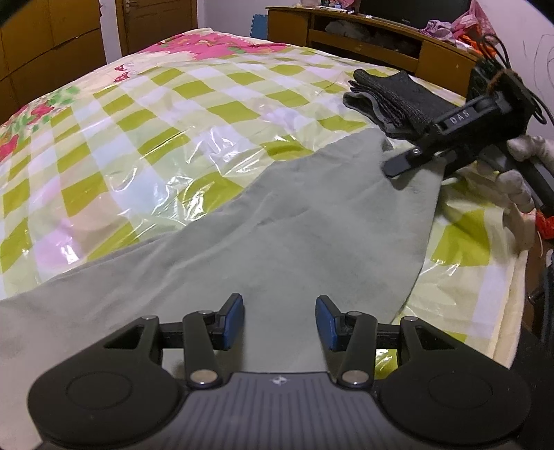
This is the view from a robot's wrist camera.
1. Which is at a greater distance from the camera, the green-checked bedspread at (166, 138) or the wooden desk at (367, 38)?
wooden desk
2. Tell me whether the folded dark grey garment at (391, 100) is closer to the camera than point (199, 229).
No.
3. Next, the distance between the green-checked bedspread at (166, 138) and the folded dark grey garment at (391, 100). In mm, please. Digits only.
329
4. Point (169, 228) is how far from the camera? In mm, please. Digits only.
211
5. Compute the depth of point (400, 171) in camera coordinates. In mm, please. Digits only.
229
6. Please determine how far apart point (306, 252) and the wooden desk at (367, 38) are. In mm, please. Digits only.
1279
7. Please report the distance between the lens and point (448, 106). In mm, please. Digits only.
379
